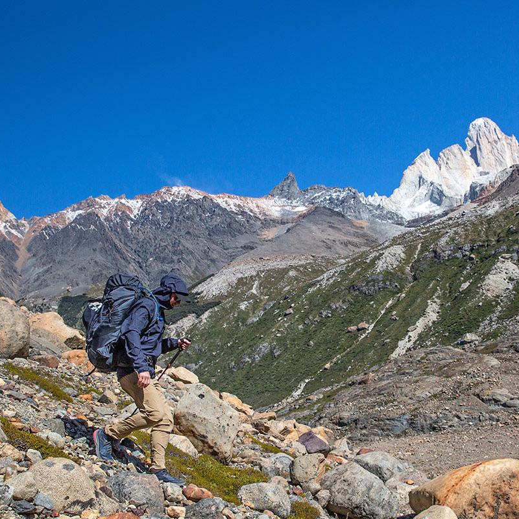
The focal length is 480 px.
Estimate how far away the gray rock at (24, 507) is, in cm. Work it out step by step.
Endpoints: (10, 505), (35, 509)
Actual size ≈ 39.2 cm
Size in the image = √((35 - 10)² + (509 - 505)²) = 25 px
Depth = focal length · actual size / size in the image = 480 · 39.2 / 25 = 752.6 cm
